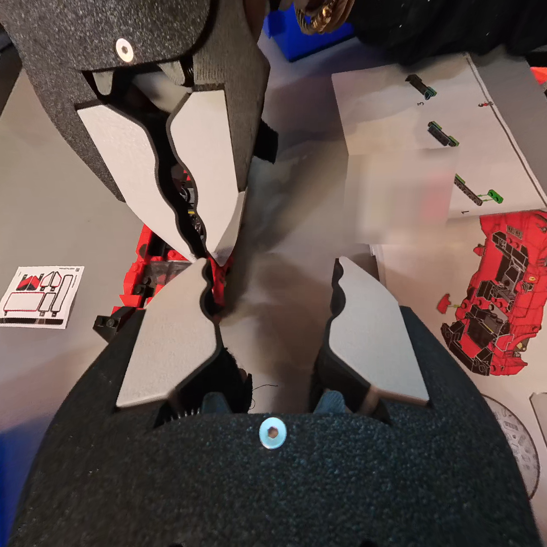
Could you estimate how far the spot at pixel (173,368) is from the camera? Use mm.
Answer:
Roughly 68 millimeters from the viewpoint.
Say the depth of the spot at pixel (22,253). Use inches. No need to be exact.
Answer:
Around 8 inches.
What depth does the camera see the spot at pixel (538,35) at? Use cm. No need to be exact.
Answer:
Approximately 18 centimeters.
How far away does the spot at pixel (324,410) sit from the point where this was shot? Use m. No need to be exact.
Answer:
Maybe 0.06 meters.
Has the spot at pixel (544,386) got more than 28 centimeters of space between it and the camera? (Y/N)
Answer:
N.
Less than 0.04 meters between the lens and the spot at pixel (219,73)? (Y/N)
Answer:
N.
